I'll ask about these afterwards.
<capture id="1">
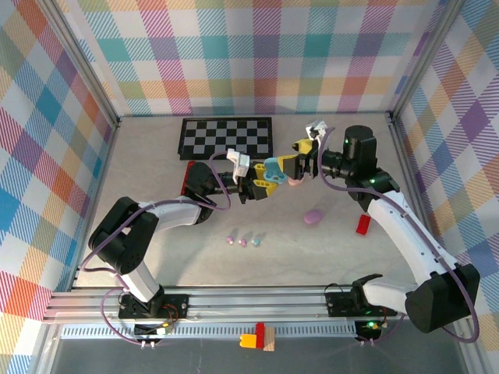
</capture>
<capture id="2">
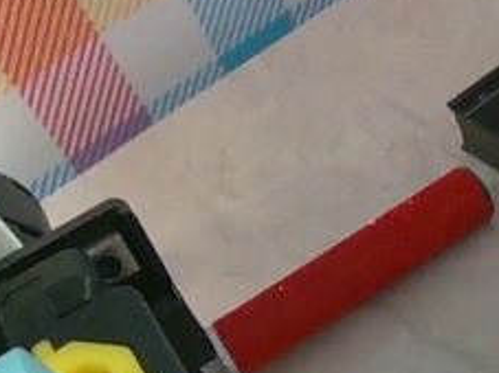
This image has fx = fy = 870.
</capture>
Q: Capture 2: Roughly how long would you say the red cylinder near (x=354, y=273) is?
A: 183mm
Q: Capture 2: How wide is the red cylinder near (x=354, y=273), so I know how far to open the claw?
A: 39mm
